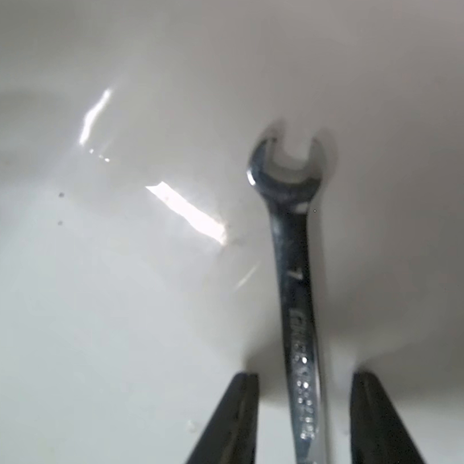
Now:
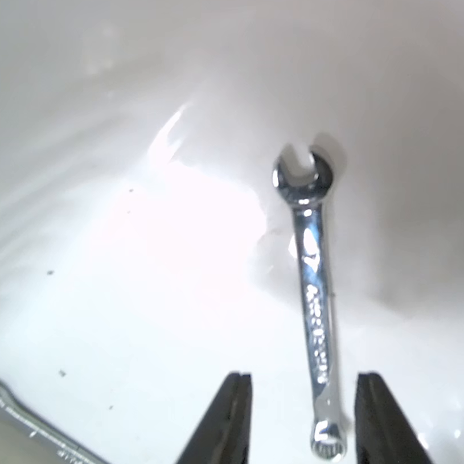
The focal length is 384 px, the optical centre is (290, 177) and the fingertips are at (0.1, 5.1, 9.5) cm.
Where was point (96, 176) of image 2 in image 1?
[12, 177]
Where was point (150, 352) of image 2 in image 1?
[98, 402]
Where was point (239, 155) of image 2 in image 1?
[196, 148]
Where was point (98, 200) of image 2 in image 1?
[20, 207]
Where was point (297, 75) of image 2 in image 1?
[272, 53]
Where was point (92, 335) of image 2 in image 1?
[28, 381]
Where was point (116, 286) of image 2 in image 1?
[52, 320]
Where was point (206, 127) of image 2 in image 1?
[154, 113]
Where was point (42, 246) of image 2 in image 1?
out of view
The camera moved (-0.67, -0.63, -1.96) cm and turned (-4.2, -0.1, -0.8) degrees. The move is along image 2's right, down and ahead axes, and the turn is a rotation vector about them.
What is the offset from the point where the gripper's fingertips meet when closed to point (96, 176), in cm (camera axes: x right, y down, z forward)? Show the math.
In image 1: (12, 177)
Lens distortion: small
Corrected for the turn = (12, 177) rotated by (4.2, 0.1, 0.8) degrees = (12, 145)
Parallax in x = 12 - 96 = -84 px
Pixels from centre = 12 - 290 = -278 px
Depth = (focal length * move right - pixels from centre * move ahead) / parallax = (384 * (-0.67) - (-278) * (-1.96)) / (-84) = (-257.28 - 544.88) / (-84) = -802.16 / (-84) = 9.5 cm
Right of the camera = (x - centre x) * depth / focal length = (96 - 290) * 9.5 / 384 = -4.8 cm
Down from the camera = (y - centre y) * depth / focal length = (176 - 177) * 9.5 / 384 = 0.0 cm
Offset = (right, down, depth) - fingertips = (-4.8, 0.0, 9.5) - (0.1, 5.1, 9.5) = (-4.9, -5.1, 0.0) cm
If I closed now, would that point be between the fingertips? no
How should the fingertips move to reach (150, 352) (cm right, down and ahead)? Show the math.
In image 1: (98, 402)
Lens distortion: small
Corrected for the turn = (98, 402) rotated by (4.2, 0.1, 0.8) degrees = (103, 363)
Parallax in x = 103 - 150 = -47 px
Pixels from centre = 103 - 290 = -187 px
Depth = (focal length * move right - pixels from centre * move ahead) / parallax = (384 * (-0.67) - (-187) * (-1.96)) / (-47) = (-257.28 - 366.52) / (-47) = -623.8 / (-47) = 13.3 cm
Right of the camera: about -4.9 cm
Down from the camera: about 5.7 cm
Offset = (right, down, depth) - fingertips = (-4.9, 5.7, 13.3) - (0.1, 5.1, 9.5) = (-5.0, 0.6, 3.8) cm
If I closed now, would that point be between the fingertips? no
